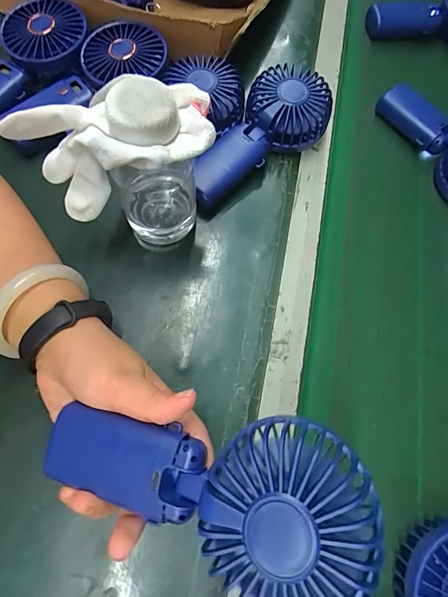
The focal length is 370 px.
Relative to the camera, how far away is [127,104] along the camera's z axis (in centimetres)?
20.8

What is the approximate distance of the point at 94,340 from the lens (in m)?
0.250

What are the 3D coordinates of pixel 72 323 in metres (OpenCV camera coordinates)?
(-0.102, 0.015, 0.253)

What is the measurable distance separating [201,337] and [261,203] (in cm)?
15.0

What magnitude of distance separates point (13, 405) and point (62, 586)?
0.125 m

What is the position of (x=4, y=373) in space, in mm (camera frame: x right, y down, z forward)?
(-170, 56, 295)

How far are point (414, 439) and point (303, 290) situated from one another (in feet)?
0.517

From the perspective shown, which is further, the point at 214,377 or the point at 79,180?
the point at 214,377

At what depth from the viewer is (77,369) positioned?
0.232m

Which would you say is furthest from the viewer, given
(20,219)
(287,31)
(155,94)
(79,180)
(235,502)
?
(287,31)

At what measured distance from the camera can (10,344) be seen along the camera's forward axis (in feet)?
0.879

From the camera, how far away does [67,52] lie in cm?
35.3

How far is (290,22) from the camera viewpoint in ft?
1.428

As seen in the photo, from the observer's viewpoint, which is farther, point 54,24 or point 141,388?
point 54,24

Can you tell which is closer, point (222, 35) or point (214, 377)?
point (214, 377)

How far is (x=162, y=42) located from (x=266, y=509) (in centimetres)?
40.6

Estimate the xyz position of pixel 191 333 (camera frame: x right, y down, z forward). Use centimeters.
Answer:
(-2.8, 2.8, 32.3)

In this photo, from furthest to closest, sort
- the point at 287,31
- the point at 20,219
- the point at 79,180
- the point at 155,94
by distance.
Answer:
the point at 287,31
the point at 20,219
the point at 79,180
the point at 155,94

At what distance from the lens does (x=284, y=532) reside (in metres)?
0.176

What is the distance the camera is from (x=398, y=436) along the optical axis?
330 millimetres

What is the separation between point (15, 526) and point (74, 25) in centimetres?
45.3

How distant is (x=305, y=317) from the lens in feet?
1.105

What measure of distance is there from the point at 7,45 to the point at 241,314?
0.361 metres
